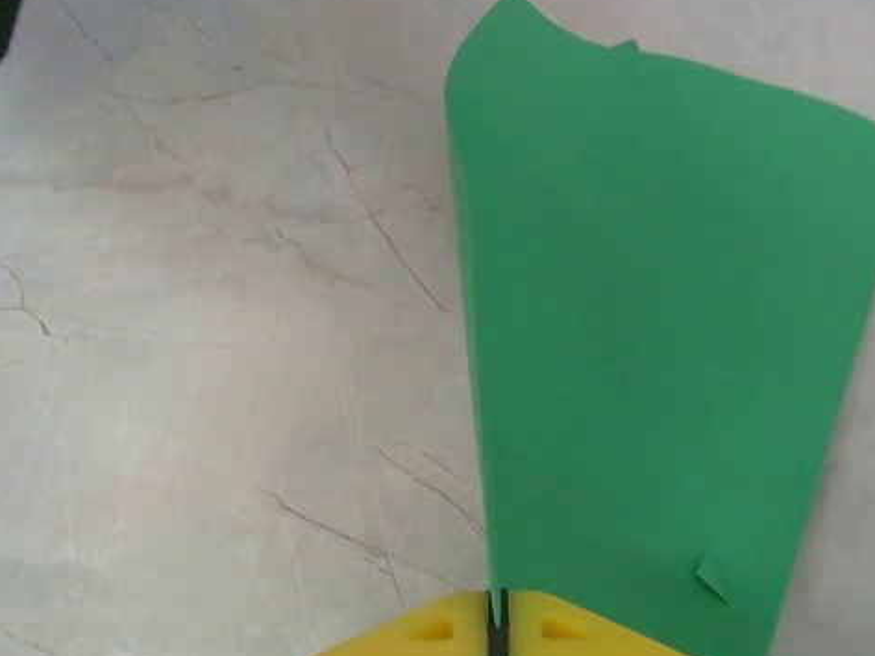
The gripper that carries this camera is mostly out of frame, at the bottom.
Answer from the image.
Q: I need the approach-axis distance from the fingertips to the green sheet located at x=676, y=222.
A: That'd be 3.1 in.
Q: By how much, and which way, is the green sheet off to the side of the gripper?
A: Probably 1.4 in to the right.
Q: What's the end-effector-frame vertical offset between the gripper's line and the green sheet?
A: 1.3 in up in the wrist view.
